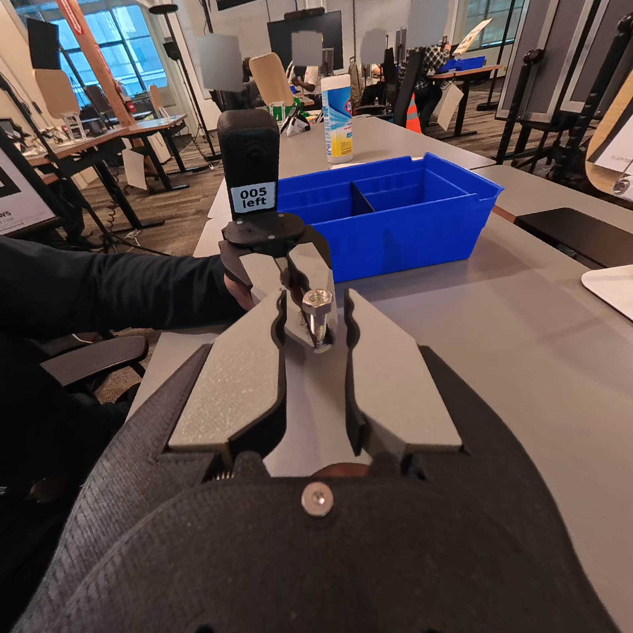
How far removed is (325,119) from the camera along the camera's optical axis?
2.629ft

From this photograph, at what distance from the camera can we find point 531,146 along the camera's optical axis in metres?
3.019

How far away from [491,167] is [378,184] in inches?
15.09

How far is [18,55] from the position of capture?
11.219 feet

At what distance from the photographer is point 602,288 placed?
12.38 inches

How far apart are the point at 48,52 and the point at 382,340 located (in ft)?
9.008

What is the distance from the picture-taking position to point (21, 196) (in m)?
0.613

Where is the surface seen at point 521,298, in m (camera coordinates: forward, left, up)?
(0.327, -0.252, 0.023)

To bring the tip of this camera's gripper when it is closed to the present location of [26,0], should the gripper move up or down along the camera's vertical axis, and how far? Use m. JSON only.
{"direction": "up", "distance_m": 4.265}

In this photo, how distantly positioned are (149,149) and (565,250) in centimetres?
440.9

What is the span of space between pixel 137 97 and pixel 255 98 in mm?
4482

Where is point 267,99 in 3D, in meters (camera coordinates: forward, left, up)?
(1.610, 0.299, 1.314)

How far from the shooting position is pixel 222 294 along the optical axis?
334mm

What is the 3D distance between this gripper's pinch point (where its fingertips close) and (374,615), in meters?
0.129

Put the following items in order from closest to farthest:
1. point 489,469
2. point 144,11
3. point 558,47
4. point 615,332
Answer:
point 489,469, point 615,332, point 558,47, point 144,11

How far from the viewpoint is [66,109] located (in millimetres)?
1776

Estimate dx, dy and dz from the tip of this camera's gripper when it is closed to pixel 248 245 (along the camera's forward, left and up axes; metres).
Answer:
(0.072, 0.057, 0.046)

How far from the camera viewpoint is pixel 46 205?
0.647m

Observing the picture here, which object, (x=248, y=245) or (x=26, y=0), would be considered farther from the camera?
(x=26, y=0)

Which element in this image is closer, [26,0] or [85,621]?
[85,621]

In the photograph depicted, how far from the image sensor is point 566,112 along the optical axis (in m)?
0.689

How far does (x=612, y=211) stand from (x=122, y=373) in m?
1.821

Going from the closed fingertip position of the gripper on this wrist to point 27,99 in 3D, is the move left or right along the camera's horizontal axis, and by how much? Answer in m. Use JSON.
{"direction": "left", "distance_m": 3.768}

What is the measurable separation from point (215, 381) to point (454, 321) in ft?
0.995

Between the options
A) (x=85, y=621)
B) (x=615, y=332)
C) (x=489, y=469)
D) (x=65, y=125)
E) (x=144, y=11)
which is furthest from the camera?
(x=144, y=11)

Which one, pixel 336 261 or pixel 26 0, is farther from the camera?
pixel 26 0

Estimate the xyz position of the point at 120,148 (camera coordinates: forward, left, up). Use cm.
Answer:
(243.0, 179.3, 153.7)
